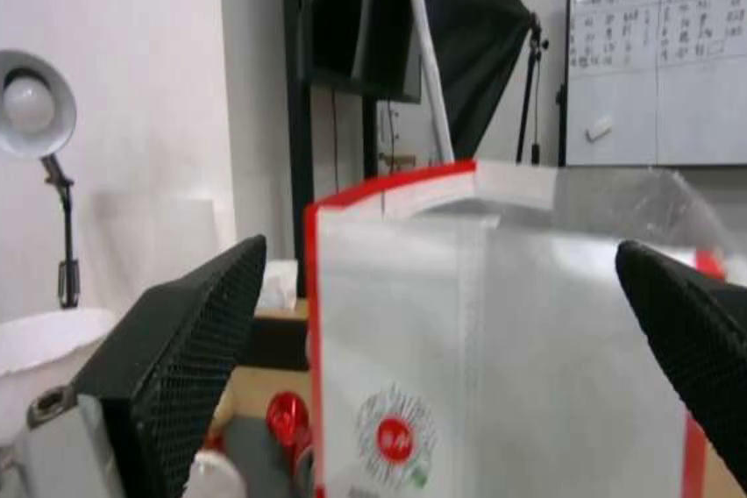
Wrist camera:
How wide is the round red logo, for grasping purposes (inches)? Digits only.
0.8

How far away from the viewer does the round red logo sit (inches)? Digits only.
8.7

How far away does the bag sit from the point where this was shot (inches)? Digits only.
7.9

